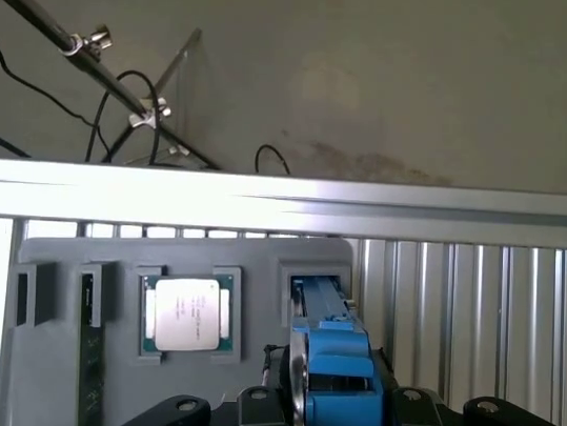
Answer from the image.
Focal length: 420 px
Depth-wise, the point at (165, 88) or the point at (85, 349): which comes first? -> the point at (85, 349)
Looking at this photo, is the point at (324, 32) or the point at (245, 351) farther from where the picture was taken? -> the point at (324, 32)
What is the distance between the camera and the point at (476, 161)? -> 114.6 cm
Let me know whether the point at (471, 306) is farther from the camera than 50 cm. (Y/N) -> N
